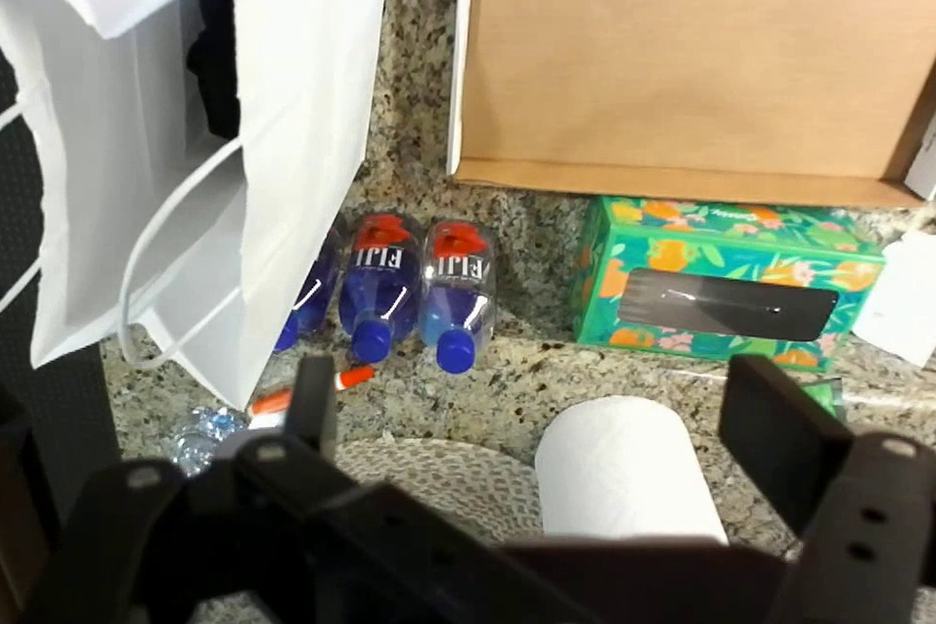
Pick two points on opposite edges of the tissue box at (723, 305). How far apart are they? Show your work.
True span ~ 13.6 cm
Endpoints: (718, 359), (735, 205)
Span in the image = sqrt((735 - 718)**2 + (359 - 205)**2) = 155 px
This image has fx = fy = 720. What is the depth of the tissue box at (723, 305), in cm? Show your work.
Distance = focal length * true span / span in the image = 720 * 13.6 / 155 = 63.2 cm
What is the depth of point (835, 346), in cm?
62.9
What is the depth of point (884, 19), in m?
0.555
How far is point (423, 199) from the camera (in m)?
0.681
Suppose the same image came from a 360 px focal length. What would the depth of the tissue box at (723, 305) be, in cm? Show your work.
Distance = focal length * true span / span in the image = 360 * 13.6 / 155 = 31.6 cm
